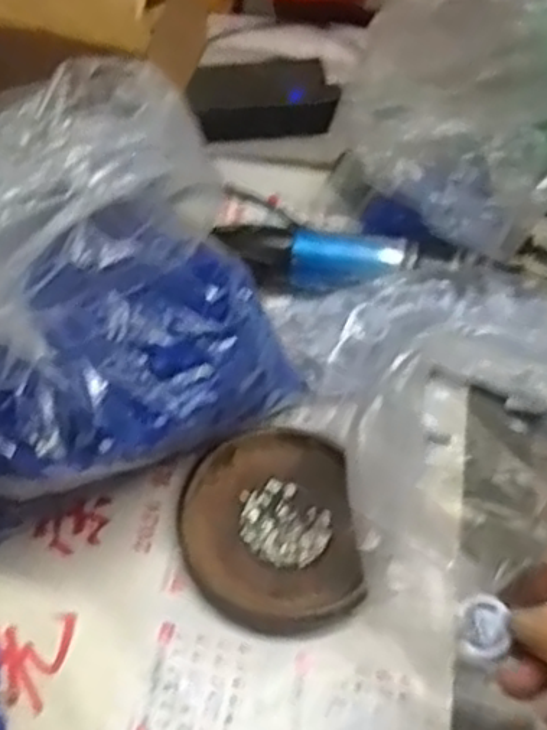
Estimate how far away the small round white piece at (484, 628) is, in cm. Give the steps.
Opposite edges: (484, 593), (484, 664)
True size ≈ 2.9 cm
Size in pixels = 664 − 593 = 71 px
Focal length ≈ 890 px
Depth = focal length × true size / size in pixels = 890 × 2.9 / 71 = 36.4 cm
